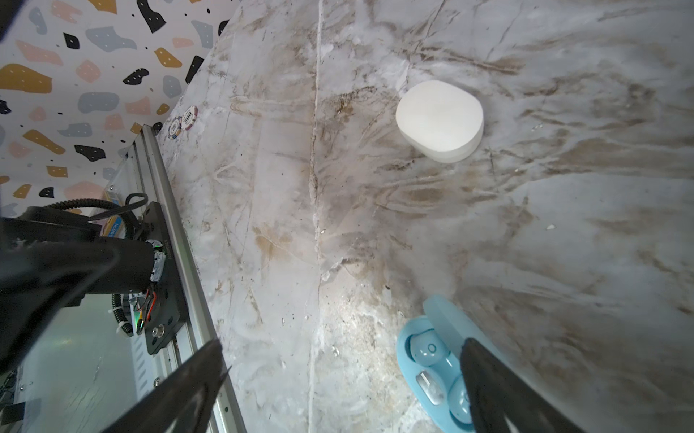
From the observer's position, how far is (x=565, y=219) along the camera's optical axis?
134 mm

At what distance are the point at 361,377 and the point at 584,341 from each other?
0.415ft

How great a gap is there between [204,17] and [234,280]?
46.2cm

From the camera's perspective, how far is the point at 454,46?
0.191m

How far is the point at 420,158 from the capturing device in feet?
0.604

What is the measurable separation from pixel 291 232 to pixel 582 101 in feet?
0.733

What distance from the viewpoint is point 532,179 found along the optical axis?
14.6 centimetres

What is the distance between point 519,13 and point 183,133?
0.447 meters

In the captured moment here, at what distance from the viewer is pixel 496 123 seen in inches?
6.41

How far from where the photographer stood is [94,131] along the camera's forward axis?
1.497 ft

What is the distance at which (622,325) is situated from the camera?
0.377ft

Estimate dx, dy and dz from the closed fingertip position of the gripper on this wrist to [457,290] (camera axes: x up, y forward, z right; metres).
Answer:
(0.006, 0.057, 0.072)

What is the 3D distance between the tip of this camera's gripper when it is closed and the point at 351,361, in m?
0.094

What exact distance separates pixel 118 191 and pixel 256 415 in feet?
1.633

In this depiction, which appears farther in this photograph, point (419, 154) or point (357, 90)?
point (357, 90)

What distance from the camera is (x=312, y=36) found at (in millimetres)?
284

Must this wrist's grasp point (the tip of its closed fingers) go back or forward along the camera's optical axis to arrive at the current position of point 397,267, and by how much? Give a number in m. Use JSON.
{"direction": "forward", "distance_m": 0.079}

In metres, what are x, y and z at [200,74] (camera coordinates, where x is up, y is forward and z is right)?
(0.224, 0.414, -0.241)

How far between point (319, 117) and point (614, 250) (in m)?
0.231

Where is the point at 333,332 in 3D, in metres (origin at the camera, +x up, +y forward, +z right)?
(-0.084, 0.187, -0.006)

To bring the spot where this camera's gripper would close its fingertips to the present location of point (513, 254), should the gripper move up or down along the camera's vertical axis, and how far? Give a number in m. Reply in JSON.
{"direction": "up", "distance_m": 0.029}

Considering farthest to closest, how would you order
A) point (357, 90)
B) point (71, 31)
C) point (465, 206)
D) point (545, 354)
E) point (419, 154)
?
point (71, 31) → point (357, 90) → point (419, 154) → point (465, 206) → point (545, 354)

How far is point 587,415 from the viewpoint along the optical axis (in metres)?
0.114

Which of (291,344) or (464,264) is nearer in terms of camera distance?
(464,264)

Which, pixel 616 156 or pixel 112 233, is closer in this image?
pixel 616 156

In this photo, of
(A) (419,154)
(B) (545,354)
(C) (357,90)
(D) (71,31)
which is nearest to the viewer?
(B) (545,354)

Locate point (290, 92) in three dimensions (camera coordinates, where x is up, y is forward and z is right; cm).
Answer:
(13.2, 28.0, -5.9)
